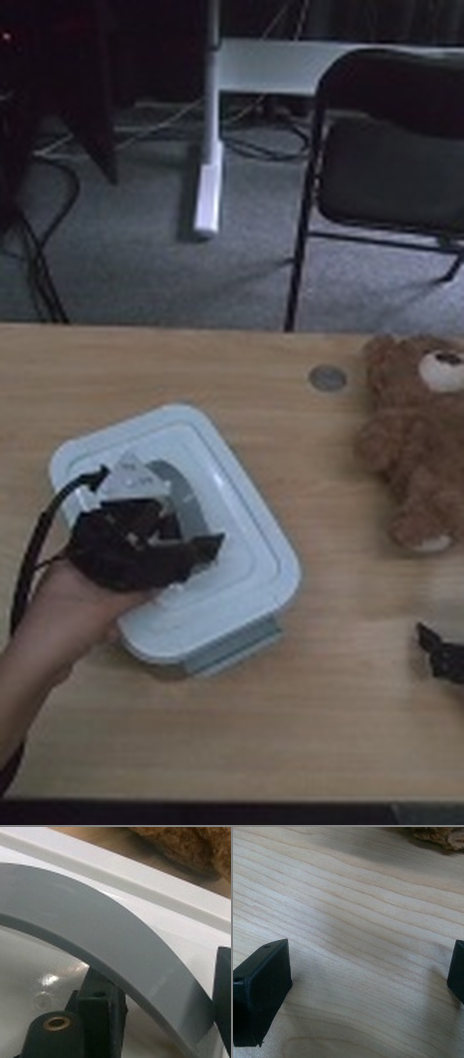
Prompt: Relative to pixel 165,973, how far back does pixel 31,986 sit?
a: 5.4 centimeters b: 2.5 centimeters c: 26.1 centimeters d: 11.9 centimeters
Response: a

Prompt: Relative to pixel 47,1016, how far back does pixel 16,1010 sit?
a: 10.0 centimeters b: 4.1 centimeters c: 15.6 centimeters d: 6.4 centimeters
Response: d

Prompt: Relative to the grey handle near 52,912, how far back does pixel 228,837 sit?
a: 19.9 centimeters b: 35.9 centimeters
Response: a

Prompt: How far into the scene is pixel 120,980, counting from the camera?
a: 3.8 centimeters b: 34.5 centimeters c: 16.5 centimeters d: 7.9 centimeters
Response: d

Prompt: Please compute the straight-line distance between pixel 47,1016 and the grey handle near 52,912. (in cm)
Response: 2.6 centimeters

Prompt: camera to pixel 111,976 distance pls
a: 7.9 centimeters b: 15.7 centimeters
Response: a

